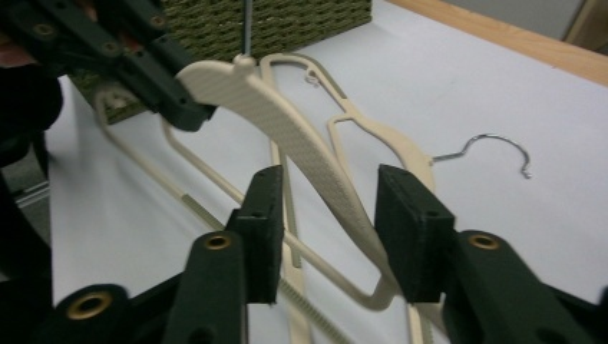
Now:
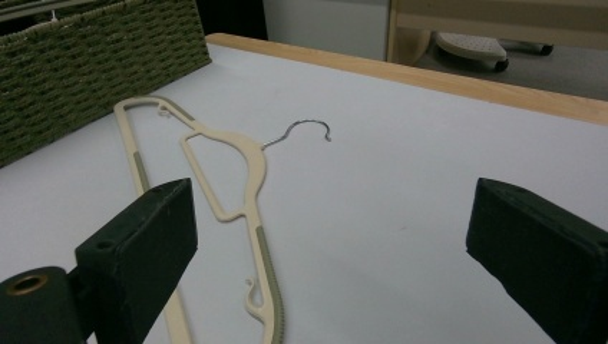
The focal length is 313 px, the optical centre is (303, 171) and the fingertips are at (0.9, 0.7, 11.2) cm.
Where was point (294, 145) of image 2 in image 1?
[474, 169]
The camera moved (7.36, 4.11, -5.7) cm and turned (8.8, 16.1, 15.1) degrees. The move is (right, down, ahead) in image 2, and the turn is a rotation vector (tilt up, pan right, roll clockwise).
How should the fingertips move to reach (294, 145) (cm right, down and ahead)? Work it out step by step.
Same point in image 1: (474, 169)
Lens distortion: small
Without the rotation = (474, 169) rotated by (-8.8, -16.1, -15.1) degrees = (374, 185)
Parallax in x = 374 - 294 = 80 px
Pixels from centre = 374 - 303 = 71 px
Depth = (focal length * move right - pixels from centre * move ahead) / parallax = (313 * 7.36 - 71 * (-5.7)) / 80 = (2303.68 - (-404.7)) / 80 = 2708.38 / 80 = 33.9 cm
Right of the camera = (x - centre x) * depth / focal length = (294 - 303) * 33.9 / 313 = -1.0 cm
Down from the camera = (y - centre y) * depth / focal length = (145 - 171) * 33.9 / 313 = -2.8 cm
From the fingertips = (right, down, depth) - fingertips = (-1.0, -2.8, 33.9) - (0.9, 0.7, 11.2) = (-1.9, -3.5, 22.7) cm
Would closing now pinch that exact spot? no
